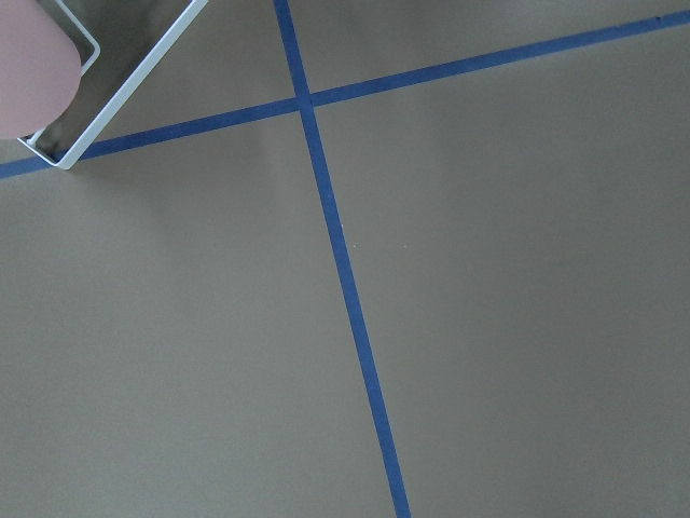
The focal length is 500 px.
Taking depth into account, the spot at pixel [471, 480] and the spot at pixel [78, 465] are 10.8 inches apart.
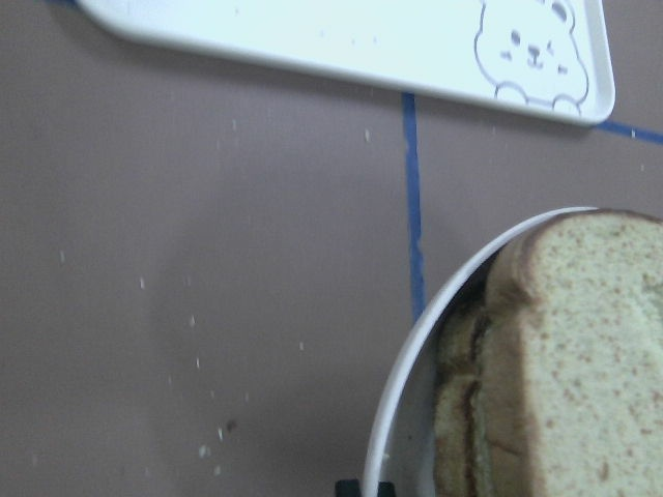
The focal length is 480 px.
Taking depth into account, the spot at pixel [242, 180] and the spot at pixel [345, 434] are 5.7 inches apart.
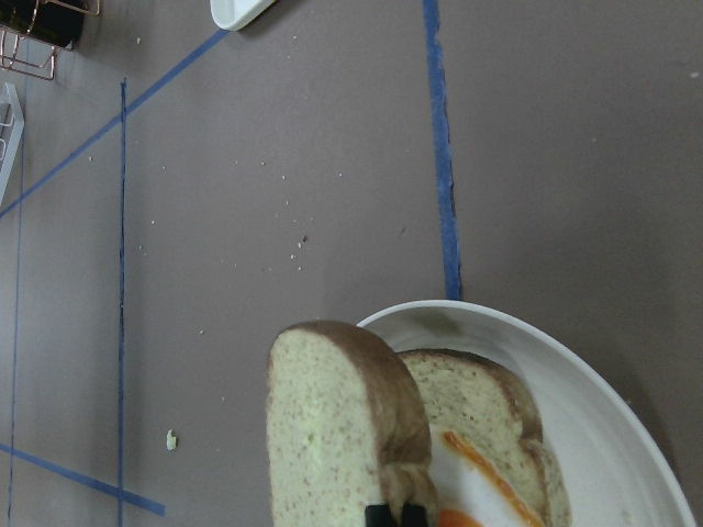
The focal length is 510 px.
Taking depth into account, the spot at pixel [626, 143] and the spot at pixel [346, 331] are 5.2 inches apart.
